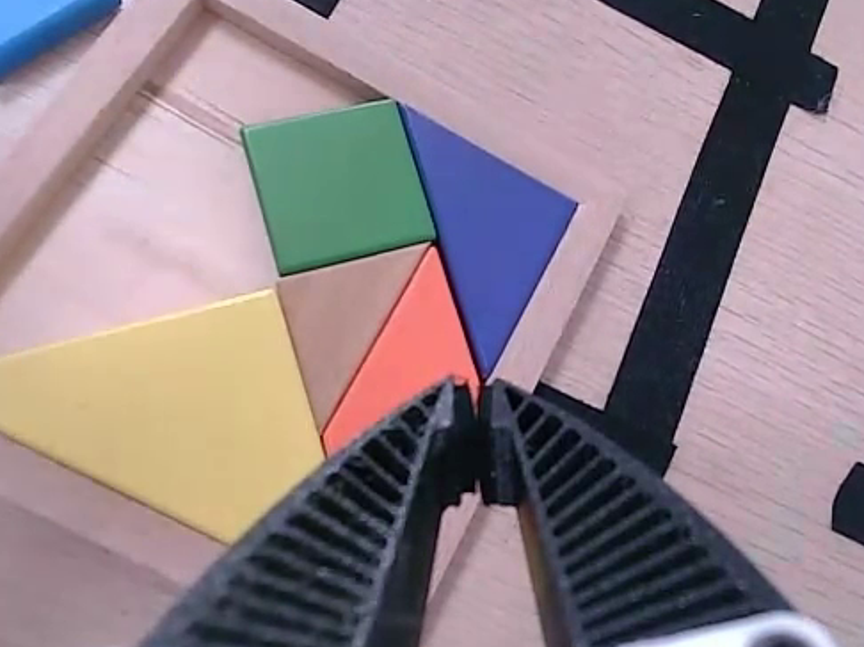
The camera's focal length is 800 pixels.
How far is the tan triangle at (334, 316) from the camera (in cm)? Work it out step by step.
True size ≈ 2.4 cm
Endpoints: (277, 283), (374, 340)
Size in the image = √((374 - 277)² + (340 - 283)²) = 113 px
Depth = focal length · true size / size in the image = 800 · 2.4 / 113 = 17.0 cm
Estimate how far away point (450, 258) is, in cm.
18.4
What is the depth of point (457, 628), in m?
0.171
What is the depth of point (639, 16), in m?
0.221
